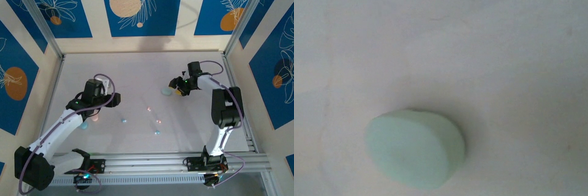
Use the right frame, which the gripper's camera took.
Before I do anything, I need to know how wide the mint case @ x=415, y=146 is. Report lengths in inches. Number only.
1.6
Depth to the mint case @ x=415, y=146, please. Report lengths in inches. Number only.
4.9
